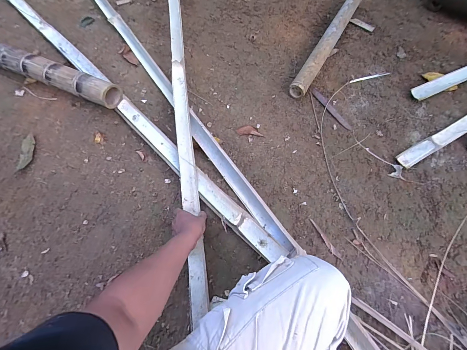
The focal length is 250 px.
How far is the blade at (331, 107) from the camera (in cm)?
84.7
